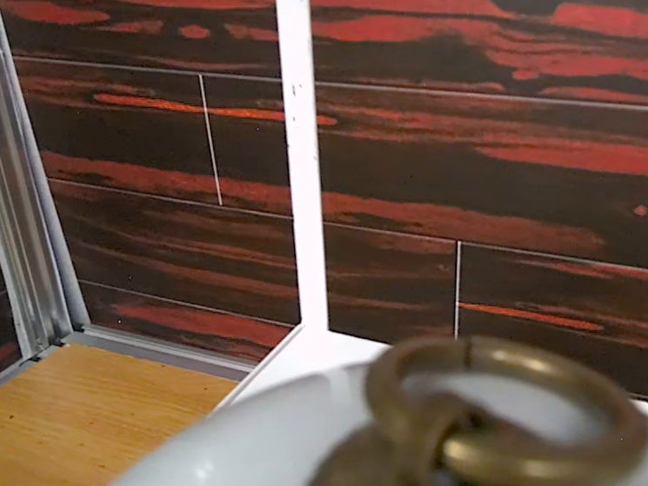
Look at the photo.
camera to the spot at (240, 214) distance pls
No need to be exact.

about 54 cm

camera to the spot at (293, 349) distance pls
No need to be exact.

about 23 cm

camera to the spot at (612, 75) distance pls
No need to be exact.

about 36 cm

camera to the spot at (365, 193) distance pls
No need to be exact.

about 47 cm

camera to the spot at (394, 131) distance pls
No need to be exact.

about 44 cm

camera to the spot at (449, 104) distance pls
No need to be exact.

about 42 cm

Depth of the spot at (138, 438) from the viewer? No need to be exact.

about 51 cm

